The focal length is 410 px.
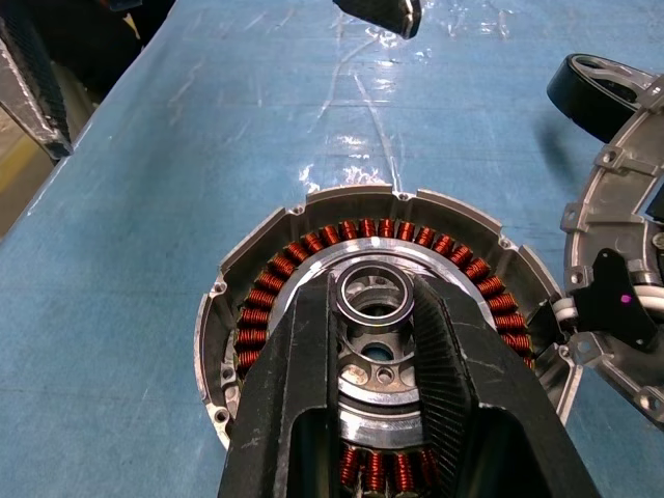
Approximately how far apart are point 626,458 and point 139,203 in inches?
7.57

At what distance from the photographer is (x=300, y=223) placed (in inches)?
5.00

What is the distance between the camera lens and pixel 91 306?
14.7cm

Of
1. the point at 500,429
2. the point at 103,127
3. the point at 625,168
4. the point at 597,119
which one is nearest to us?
the point at 500,429

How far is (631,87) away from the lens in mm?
160

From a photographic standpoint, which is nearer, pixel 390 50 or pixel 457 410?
pixel 457 410

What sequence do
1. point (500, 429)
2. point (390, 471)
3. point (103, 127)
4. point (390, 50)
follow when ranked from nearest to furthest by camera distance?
point (500, 429)
point (390, 471)
point (103, 127)
point (390, 50)

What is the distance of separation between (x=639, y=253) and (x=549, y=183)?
0.302ft

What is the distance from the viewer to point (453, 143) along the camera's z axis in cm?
19.6

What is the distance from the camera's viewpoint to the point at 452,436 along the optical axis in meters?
0.067

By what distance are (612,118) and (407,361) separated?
13.7 cm

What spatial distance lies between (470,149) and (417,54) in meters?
0.091

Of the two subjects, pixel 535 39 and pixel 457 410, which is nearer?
pixel 457 410

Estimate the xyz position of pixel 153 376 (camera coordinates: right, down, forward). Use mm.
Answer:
(-56, 40, 130)

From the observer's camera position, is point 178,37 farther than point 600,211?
Yes

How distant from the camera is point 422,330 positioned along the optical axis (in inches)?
3.48

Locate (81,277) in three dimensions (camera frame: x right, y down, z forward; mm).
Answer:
(-94, 11, 155)

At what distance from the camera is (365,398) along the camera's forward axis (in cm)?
8.7

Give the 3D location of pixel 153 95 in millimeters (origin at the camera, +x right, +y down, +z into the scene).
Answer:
(-99, -87, 230)

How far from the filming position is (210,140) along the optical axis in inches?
8.00

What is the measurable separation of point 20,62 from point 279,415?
78mm

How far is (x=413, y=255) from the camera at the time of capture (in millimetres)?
121

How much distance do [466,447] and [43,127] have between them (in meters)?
0.088
